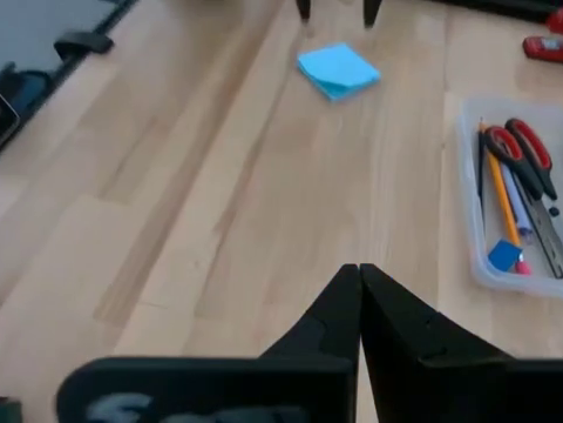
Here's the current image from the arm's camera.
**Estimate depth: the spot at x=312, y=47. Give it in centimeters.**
around 48.3 cm

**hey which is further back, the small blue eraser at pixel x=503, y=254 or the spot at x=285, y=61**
the spot at x=285, y=61

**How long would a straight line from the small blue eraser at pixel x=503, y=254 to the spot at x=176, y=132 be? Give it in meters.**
around 0.332 m

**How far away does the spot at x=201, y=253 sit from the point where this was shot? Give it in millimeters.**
around 327 mm

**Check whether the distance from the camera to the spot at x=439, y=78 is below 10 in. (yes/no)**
no

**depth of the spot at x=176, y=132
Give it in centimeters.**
around 40.0 cm

